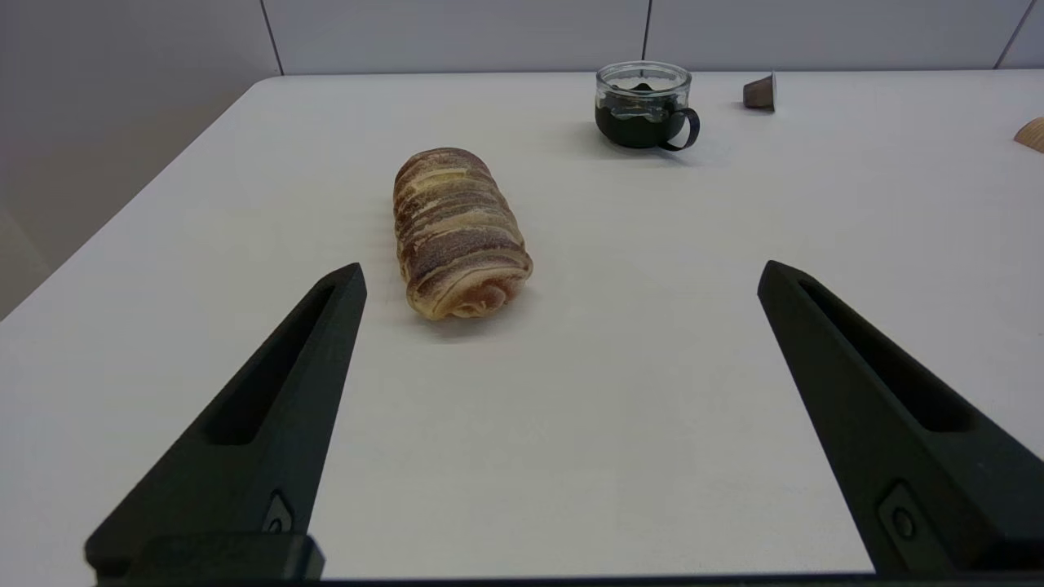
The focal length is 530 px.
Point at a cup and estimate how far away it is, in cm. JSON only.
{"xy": [643, 111], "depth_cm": 41.0}
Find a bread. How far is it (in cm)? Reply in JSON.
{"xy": [466, 263], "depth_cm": 26.3}
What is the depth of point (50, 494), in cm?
21.2
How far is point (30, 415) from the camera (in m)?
0.242
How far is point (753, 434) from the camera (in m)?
0.230
